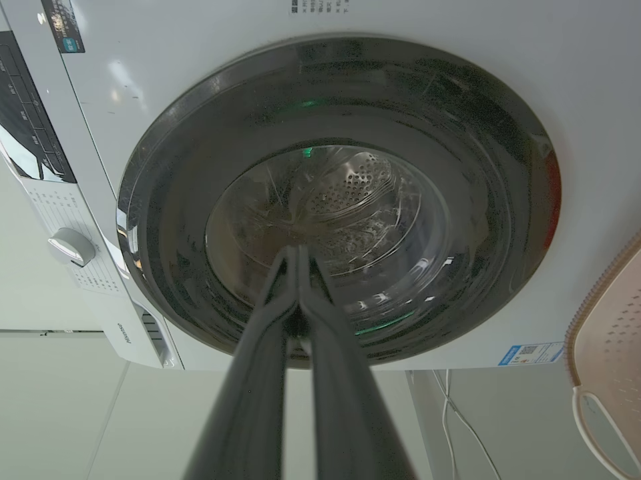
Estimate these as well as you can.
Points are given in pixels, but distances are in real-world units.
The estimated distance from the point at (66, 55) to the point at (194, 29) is 143mm.
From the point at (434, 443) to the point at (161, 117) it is 1503mm.
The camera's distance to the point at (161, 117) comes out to 283mm.
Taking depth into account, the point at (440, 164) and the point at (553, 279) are 313mm apart.
